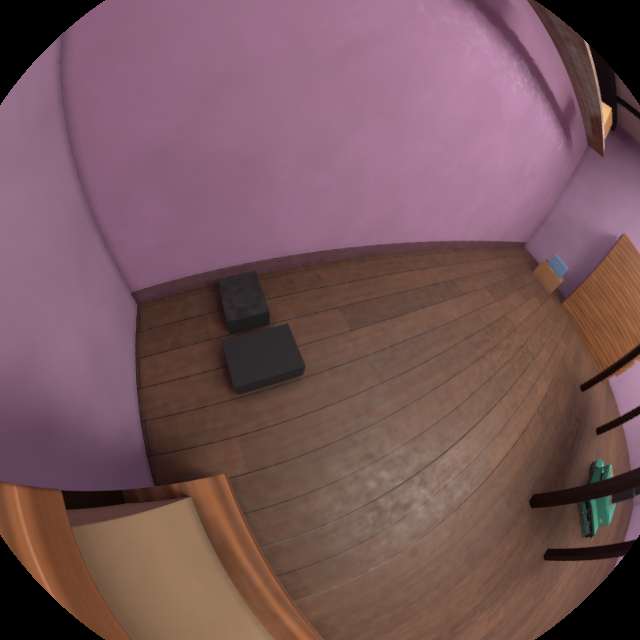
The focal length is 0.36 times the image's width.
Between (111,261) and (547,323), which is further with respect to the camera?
(547,323)

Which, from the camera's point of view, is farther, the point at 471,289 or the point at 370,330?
the point at 471,289

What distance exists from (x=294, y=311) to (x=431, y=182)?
981 mm

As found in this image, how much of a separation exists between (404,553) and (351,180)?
4.816 feet

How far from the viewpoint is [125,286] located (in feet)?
2.45

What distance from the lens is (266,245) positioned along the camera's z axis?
96.8 centimetres

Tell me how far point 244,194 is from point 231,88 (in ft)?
1.29

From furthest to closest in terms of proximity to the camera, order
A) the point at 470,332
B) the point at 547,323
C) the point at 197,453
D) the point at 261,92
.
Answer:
1. the point at 547,323
2. the point at 470,332
3. the point at 197,453
4. the point at 261,92

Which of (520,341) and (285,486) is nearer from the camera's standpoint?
(285,486)

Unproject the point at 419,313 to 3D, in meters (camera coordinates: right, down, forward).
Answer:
(0.514, -0.034, 1.126)

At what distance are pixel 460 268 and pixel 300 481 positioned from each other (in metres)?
1.66

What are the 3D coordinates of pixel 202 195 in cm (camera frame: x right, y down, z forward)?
(-40.5, -42.9, 65.1)

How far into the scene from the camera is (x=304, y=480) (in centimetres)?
62.7

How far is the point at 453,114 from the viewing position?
0.63 meters

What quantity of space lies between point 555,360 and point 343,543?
6.570 feet

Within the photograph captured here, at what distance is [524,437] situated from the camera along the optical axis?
0.79 metres

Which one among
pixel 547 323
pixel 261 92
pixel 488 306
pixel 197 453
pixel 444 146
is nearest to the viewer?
pixel 261 92

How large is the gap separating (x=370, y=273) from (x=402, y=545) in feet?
4.18

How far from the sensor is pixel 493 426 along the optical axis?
81.9 cm

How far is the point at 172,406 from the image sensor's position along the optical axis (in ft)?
2.20

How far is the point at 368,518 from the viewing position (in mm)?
570

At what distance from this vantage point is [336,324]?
39.21 inches

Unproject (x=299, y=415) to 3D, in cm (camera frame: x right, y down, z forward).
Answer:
(-7.1, 32.9, 75.3)
